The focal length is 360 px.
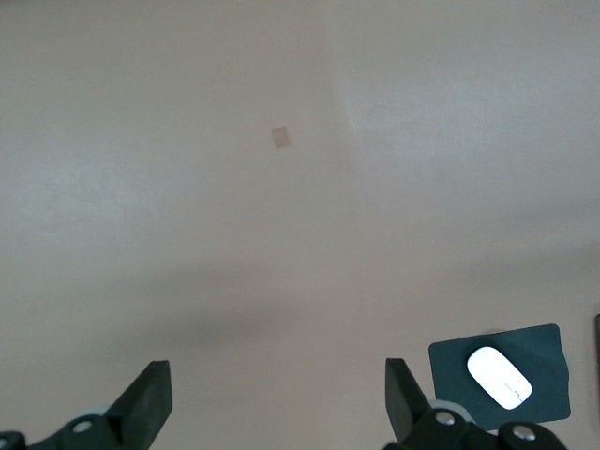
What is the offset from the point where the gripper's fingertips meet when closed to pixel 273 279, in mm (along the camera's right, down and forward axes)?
(-36, 17, 403)

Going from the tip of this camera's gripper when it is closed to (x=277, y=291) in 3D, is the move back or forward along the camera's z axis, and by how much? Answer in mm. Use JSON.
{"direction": "forward", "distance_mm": 404}

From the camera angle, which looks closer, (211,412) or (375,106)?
(375,106)

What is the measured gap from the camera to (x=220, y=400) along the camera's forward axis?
590 millimetres

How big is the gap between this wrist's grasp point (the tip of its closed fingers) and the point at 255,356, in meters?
0.445

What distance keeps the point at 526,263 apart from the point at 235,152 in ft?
1.560

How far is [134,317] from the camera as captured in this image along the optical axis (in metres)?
0.579

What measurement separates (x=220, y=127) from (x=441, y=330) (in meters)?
0.462

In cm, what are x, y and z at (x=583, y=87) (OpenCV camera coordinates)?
(40.8, -20.6, 52.4)

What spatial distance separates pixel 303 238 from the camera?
55.9 cm

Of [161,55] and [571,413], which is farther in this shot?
[571,413]

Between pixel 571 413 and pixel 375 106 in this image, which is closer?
pixel 375 106

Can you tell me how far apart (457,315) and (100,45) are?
2.229 feet

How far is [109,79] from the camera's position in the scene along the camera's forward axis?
0.540m

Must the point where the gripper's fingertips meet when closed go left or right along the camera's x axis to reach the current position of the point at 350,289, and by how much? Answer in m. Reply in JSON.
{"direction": "right", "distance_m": 0.084}

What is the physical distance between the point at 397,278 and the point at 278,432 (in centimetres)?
31.9

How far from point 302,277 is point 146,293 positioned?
0.249 metres

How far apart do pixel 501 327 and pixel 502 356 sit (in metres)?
0.044

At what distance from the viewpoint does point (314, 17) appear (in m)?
0.523

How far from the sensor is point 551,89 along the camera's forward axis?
1.726 feet

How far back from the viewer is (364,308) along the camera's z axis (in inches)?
22.35

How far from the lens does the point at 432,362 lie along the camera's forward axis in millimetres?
572

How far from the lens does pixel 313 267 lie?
56.3cm

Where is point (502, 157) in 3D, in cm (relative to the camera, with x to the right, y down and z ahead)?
(29.7, -10.6, 53.8)

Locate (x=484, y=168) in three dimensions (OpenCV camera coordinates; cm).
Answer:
(27.1, -9.1, 54.1)
